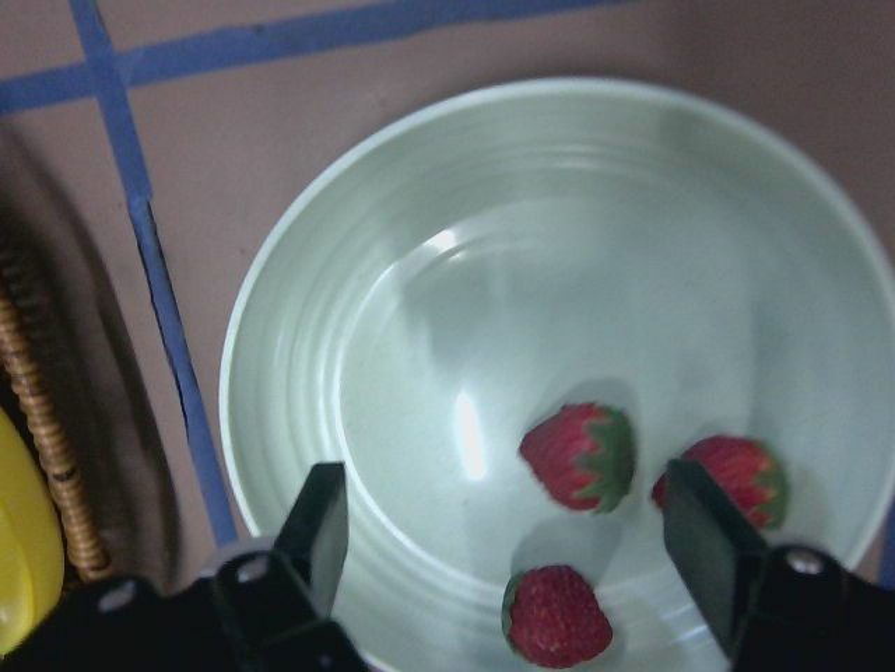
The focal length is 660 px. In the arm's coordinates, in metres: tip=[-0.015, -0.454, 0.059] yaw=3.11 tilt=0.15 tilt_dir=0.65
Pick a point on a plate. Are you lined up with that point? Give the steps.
Plate: pixel (539, 245)
Where the gripper would land: (516, 406)
Error right in the image ≈ 0.006 m
Error up in the image ≈ 0.052 m
Image right, in the arm's axes = (cos(yaw), sin(yaw)) = (cos(3.11), sin(3.11)) = (-1.000, 0.032)
Image up, in the arm's axes = (-sin(yaw), cos(yaw)) = (-0.032, -1.000)
Move = error right × image right + error up × image up = 0.006 × (-1.000, 0.032) + 0.052 × (-0.032, -1.000) = (-0.008, -0.052) m
New position = tip + move = (-0.015, -0.454) + (-0.008, -0.052) = (-0.023, -0.506) m
Distance to move = √((-0.008)² + (-0.052)²) = 0.053 m
Lined up (within 0.02 m)? 0.053 ≥ 0.02, so no
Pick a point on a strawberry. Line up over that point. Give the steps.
Strawberry: pixel (579, 451)
Where the gripper would land: (516, 406)
Error right in the image ≈ 0.019 m
Error up in the image ≈ -0.002 m
Image right, in the arm's axes = (cos(yaw), sin(yaw)) = (cos(3.11), sin(3.11)) = (-1.000, 0.032)
Image up, in the arm's axes = (-sin(yaw), cos(yaw)) = (-0.032, -1.000)
Move = error right × image right + error up × image up = 0.019 × (-1.000, 0.032) + (-0.002) × (-0.032, -1.000) = (-0.019, 0.003) m
New position = tip + move = (-0.015, -0.454) + (-0.019, 0.003) = (-0.034, -0.451) m
Distance to move = √((-0.019)² + 0.003²) = 0.019 m
Lined up before the move (within 0.02 m)? 0.019 < 0.02, so yes
